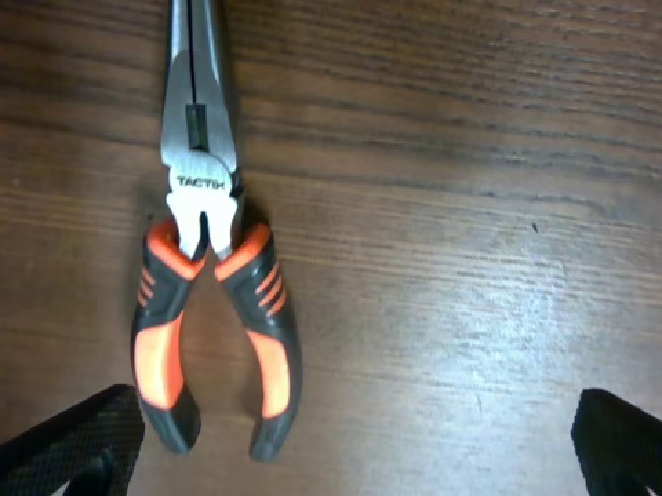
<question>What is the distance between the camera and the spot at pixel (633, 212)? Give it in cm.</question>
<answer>13 cm</answer>
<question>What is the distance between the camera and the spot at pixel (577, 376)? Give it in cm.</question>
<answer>16 cm</answer>
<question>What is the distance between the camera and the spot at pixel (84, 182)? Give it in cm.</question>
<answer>13 cm</answer>
